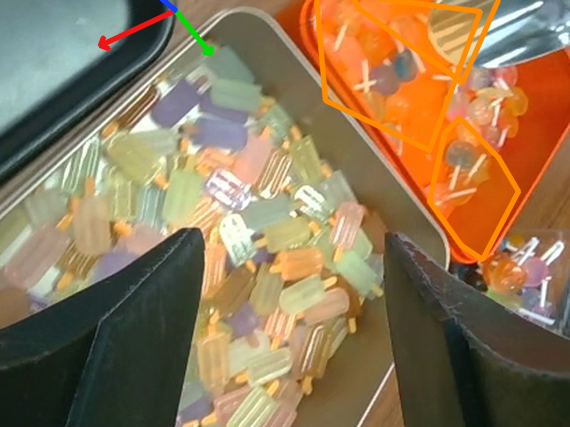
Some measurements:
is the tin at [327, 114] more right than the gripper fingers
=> yep
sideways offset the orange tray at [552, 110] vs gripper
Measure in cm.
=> right by 19 cm
